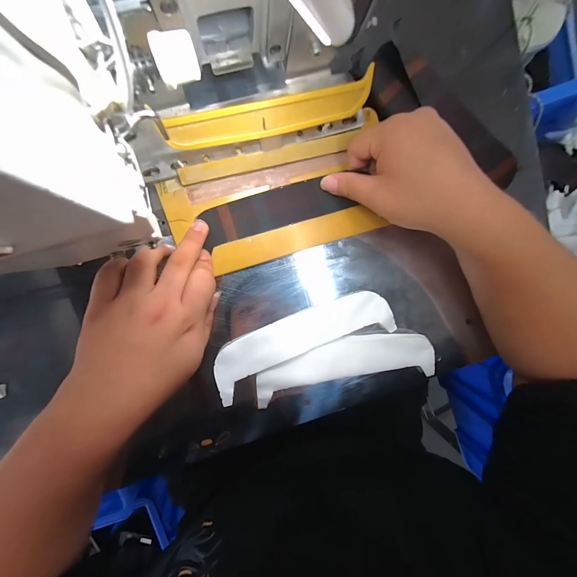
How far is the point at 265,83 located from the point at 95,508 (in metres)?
0.453

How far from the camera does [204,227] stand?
25.8 cm

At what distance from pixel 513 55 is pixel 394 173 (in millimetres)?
228

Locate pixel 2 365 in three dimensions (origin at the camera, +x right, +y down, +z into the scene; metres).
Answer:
(-0.278, 0.074, 0.264)

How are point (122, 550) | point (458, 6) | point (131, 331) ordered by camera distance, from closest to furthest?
point (131, 331) < point (458, 6) < point (122, 550)

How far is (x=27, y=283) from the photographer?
0.263 m

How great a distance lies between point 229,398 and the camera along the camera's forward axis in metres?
0.271

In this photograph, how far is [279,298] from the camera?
11.42 inches

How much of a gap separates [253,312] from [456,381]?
1.625 ft

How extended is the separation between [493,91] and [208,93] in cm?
30.2

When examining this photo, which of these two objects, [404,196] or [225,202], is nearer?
[404,196]

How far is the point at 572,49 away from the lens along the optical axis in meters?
0.757

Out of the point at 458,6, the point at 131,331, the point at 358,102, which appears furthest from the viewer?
the point at 458,6

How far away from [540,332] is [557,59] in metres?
1.007

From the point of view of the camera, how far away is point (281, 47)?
0.708 feet

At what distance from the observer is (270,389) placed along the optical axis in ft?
0.928

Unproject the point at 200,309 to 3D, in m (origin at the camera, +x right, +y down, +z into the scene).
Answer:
(-0.075, 0.018, 0.232)

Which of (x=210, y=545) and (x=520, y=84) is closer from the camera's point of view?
(x=210, y=545)

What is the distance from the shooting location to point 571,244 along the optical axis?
588mm

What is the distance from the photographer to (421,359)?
296 mm

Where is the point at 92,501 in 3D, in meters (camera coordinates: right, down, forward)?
(-0.173, 0.187, 0.239)

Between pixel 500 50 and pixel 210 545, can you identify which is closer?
pixel 210 545

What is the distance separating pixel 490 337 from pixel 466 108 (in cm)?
24.7
